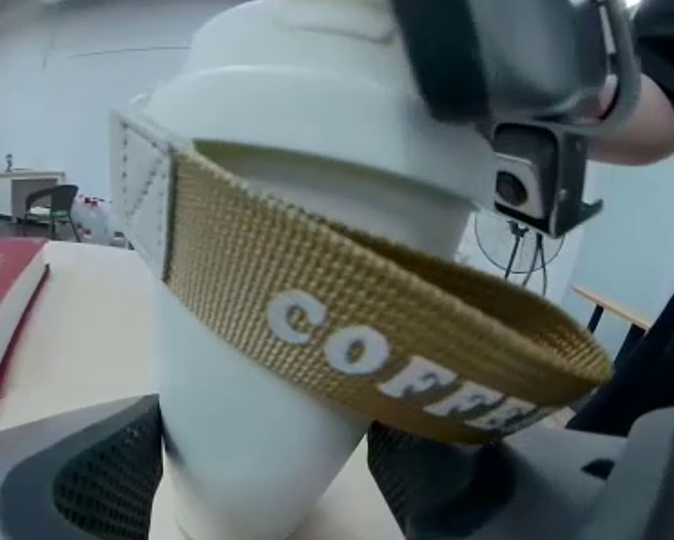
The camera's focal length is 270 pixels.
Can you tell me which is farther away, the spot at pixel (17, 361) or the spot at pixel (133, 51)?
The spot at pixel (133, 51) lies farther out.
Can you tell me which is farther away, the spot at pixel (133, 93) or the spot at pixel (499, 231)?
The spot at pixel (499, 231) lies farther out.
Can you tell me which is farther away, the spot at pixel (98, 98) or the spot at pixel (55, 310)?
The spot at pixel (98, 98) lies farther out.
